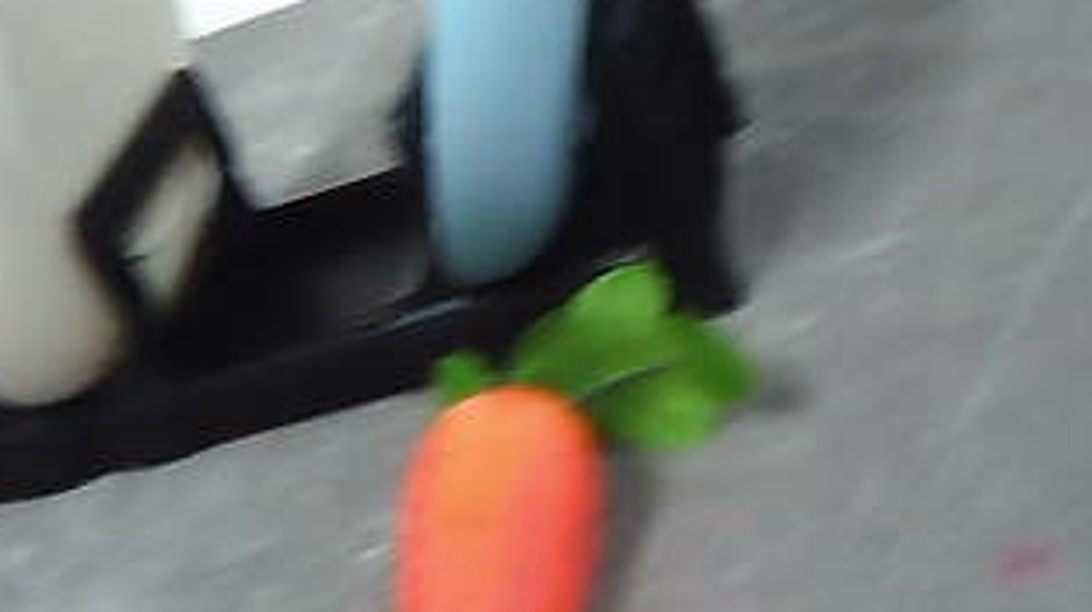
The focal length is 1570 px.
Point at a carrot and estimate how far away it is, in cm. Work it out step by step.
Position in the image: (502, 519)
Opposite edges: (414, 462), (589, 583)
Span in pixels = √((589 − 414)² + (583 − 462)²) = 213 px
Actual span ≈ 4.6 cm
Distance from the camera = focal length × actual span ÷ span in pixels = 1570 × 4.6 ÷ 213 = 33.9 cm
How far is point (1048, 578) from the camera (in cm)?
29.4
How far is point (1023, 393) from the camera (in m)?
0.339
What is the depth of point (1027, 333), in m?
0.354
